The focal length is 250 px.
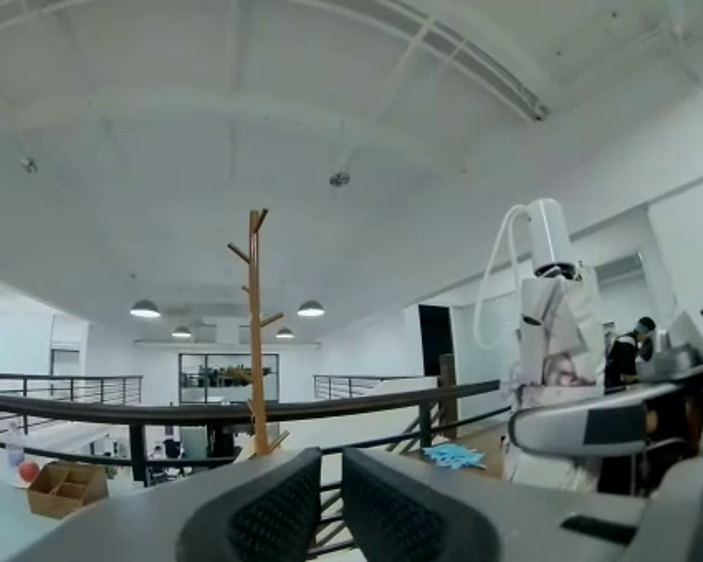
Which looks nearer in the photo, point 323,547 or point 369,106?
point 323,547

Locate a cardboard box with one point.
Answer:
(63, 483)

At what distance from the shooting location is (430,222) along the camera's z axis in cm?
392.8

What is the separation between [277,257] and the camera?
16.367ft

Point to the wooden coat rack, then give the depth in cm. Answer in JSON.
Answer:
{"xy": [258, 318], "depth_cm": 76.1}

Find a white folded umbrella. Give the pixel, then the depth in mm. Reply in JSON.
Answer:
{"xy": [548, 293], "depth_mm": 144}

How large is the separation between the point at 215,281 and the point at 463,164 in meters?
5.394

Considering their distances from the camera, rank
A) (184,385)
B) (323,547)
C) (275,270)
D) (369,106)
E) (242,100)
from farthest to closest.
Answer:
(184,385) → (275,270) → (369,106) → (242,100) → (323,547)

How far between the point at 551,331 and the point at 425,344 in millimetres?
5031

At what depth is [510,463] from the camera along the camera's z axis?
131 millimetres

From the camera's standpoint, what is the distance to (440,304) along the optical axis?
5255 mm

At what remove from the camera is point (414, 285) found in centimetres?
434.2

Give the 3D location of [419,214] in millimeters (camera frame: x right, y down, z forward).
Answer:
(1108, -1111, 4104)

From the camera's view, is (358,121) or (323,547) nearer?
(323,547)

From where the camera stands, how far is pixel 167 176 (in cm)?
279.4

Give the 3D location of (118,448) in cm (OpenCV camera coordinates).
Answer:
(-738.2, 502.0, 479.4)

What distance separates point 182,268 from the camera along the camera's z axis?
4.658 metres

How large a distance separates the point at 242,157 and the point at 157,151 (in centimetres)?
104.7

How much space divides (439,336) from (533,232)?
5.329m

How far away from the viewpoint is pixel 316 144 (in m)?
2.887

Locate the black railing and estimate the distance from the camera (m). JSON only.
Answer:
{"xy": [131, 410], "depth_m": 0.714}
